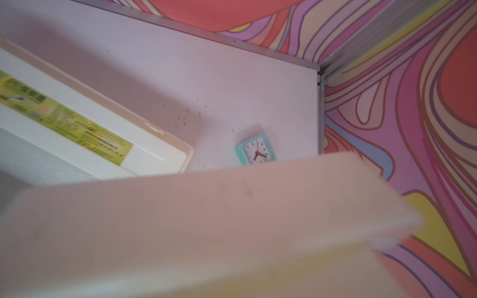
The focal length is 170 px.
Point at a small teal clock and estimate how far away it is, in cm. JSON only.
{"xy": [254, 151], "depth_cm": 32.6}
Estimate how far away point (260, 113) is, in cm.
37.7
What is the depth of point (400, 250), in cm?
25.2
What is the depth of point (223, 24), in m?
0.380
